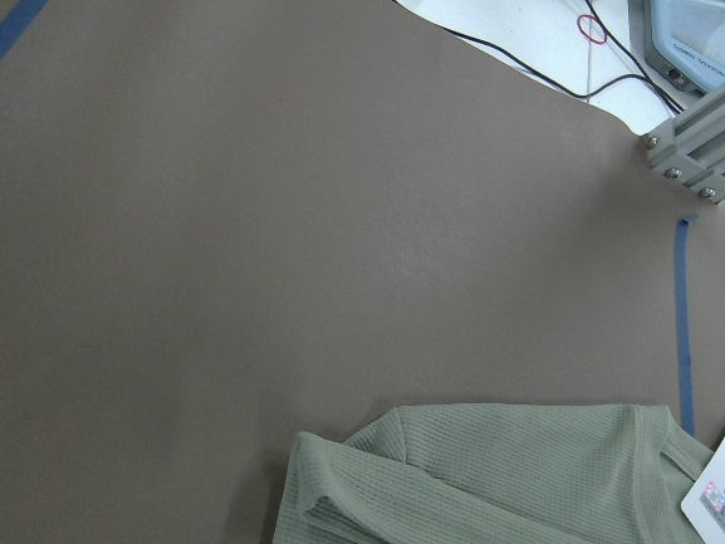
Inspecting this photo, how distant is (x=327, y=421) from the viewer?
0.810 ft

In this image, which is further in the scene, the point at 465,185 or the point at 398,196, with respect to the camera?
the point at 465,185

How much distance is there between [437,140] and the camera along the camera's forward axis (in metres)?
0.341

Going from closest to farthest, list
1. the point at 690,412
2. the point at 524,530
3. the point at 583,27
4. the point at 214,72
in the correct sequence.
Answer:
the point at 524,530
the point at 214,72
the point at 690,412
the point at 583,27

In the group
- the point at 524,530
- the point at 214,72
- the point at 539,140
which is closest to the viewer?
the point at 524,530

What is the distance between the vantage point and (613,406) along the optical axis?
12.24 inches

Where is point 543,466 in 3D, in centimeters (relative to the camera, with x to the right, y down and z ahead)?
(8.7, 9.4, 28.0)

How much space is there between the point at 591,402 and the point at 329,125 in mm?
202

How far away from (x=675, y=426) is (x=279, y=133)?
267mm

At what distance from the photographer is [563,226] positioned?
1.161 feet

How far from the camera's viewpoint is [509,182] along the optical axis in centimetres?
35.0

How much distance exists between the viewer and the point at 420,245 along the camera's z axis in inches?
11.99

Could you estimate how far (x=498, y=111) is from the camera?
373 mm

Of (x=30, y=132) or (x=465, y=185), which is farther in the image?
(x=465, y=185)

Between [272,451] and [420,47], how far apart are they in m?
0.262

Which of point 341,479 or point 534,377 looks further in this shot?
point 534,377

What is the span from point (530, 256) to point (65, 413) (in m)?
0.244

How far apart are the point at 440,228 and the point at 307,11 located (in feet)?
0.488

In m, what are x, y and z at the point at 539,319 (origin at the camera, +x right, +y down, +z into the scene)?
(0.096, 0.026, 0.316)

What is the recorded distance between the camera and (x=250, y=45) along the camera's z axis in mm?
312

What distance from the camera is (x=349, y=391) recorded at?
256mm

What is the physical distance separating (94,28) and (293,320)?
6.66 inches

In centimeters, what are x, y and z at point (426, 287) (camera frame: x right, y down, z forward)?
(3.2, 0.8, 29.5)
